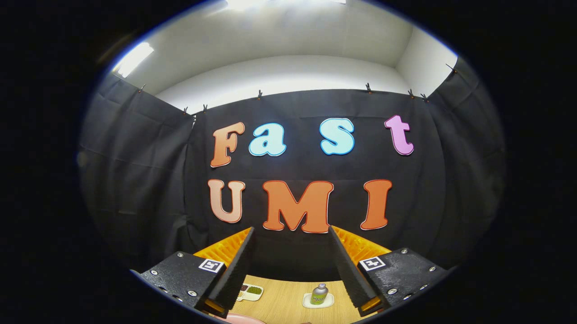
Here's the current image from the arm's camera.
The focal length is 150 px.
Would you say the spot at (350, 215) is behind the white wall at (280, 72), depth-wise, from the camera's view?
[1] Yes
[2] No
[2]

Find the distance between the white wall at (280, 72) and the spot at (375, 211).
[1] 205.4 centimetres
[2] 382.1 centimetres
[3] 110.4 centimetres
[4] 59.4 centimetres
[1]

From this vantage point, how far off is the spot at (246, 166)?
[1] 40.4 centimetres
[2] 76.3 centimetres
[2]

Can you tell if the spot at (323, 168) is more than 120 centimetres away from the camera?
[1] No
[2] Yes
[1]

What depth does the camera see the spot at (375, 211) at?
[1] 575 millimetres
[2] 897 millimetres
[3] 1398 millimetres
[1]

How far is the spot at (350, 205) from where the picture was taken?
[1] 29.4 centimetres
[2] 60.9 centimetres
[2]

